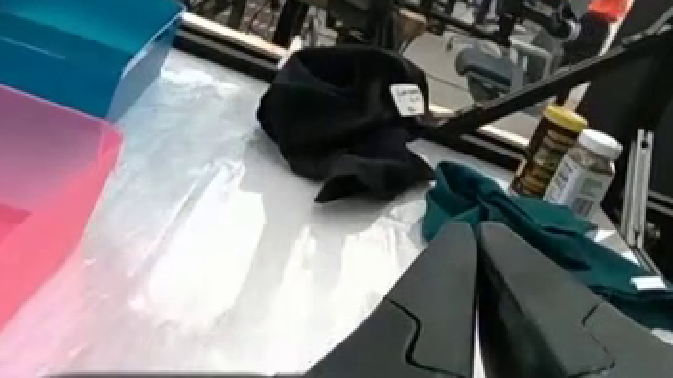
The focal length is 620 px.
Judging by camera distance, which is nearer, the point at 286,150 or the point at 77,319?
the point at 77,319

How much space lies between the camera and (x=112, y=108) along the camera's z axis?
485mm

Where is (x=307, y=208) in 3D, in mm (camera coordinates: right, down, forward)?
(-21, 15, 509)

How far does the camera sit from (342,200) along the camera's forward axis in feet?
1.77

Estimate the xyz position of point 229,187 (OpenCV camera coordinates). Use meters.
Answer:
(-0.081, -0.002, 0.498)

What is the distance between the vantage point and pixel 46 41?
0.65 meters

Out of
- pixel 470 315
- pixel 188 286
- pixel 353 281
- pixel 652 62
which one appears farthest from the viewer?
pixel 652 62

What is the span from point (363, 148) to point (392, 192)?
5.6cm

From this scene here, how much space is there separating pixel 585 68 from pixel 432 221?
13.39 inches

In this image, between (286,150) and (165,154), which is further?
(286,150)

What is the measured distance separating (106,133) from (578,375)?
348mm

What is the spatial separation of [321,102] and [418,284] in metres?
0.53

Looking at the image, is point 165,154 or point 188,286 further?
point 165,154

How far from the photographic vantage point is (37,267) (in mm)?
327

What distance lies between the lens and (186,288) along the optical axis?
37.8 centimetres

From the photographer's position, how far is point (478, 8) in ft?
6.35

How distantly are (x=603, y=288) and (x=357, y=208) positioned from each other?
22.0 centimetres

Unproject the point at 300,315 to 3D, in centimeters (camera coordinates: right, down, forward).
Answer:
(-2.0, 7.6, 38.7)

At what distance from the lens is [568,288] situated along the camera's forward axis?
7.6 centimetres

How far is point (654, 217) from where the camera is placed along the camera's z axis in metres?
0.79

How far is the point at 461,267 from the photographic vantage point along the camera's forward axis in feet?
0.28

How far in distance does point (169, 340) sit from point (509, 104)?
0.53 meters

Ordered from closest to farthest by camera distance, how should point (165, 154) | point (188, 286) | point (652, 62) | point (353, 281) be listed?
point (188, 286)
point (353, 281)
point (165, 154)
point (652, 62)
